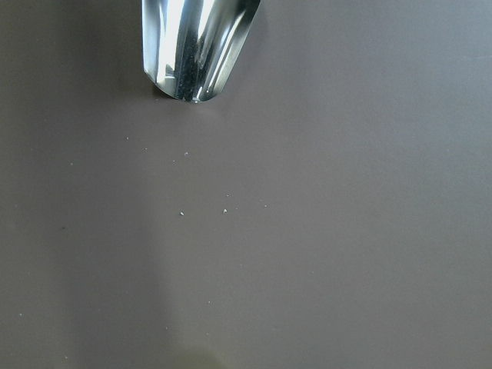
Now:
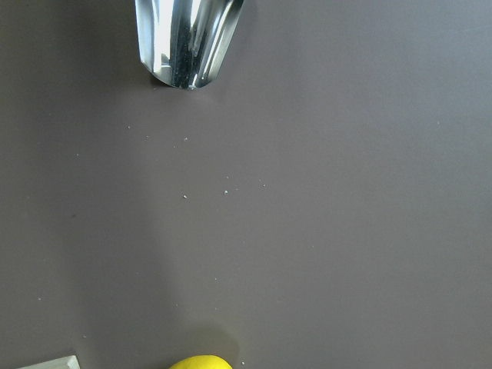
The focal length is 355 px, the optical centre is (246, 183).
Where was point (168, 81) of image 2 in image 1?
[171, 93]
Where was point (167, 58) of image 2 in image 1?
[171, 69]
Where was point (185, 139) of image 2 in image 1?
[186, 154]
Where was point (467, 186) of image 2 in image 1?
[476, 217]
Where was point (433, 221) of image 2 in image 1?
[439, 251]
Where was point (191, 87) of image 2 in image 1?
[194, 100]
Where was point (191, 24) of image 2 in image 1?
[199, 36]
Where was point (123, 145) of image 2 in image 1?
[120, 157]
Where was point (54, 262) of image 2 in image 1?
[39, 276]
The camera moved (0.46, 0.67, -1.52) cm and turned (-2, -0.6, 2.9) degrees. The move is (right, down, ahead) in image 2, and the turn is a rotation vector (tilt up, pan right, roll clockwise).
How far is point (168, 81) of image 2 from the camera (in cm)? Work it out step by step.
Same point in image 1: (171, 93)
Lens distortion: small
Without the rotation = (171, 93) rotated by (2, 0.6, -2.9) degrees = (169, 84)
Disparity in y = 84 − 81 = 3 px, too small to triangulate
Depth by eye ≈ 32.5 cm
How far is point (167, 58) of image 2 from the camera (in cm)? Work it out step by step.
Same point in image 1: (171, 69)
Lens distortion: small
Without the rotation = (171, 69) rotated by (2, 0.6, -2.9) degrees = (168, 59)
Disparity in x = 168 − 167 = 1 px, too small to triangulate
Depth by eye ≈ 31.4 cm
